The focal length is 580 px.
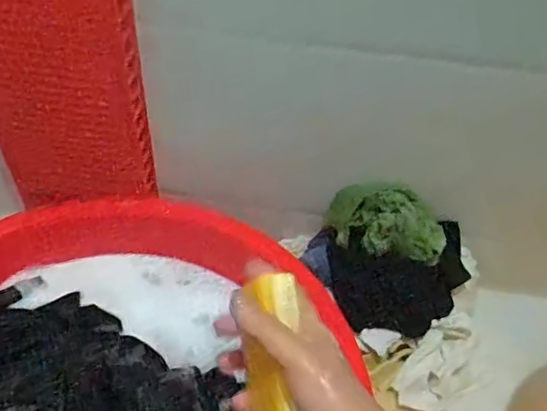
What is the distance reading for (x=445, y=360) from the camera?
80.4 centimetres

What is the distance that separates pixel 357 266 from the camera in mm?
805

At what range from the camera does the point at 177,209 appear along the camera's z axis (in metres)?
0.786

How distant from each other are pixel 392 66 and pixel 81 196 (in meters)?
0.484

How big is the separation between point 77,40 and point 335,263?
446 mm

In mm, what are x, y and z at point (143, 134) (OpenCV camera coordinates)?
(-179, -98, 795)

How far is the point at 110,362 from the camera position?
755mm

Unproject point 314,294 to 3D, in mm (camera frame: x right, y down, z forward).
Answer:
(51, 111, 721)

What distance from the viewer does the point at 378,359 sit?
0.794 m

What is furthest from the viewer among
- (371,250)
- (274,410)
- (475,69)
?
(371,250)

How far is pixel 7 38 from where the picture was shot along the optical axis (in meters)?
0.686

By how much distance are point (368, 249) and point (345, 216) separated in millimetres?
55

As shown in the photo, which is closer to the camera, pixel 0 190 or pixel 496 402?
pixel 496 402

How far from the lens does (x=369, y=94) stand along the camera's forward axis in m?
0.890

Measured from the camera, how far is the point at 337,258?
0.817 metres

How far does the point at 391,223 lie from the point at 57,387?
480 millimetres

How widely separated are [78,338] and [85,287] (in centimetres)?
8.2

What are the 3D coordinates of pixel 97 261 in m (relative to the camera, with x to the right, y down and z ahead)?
(-0.266, 0.085, 0.873)

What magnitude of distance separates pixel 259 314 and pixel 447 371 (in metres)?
0.560

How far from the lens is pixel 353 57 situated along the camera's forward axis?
88.2 cm

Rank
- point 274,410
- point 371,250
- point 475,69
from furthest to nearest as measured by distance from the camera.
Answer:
point 371,250
point 475,69
point 274,410

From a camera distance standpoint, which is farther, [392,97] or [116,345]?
[392,97]
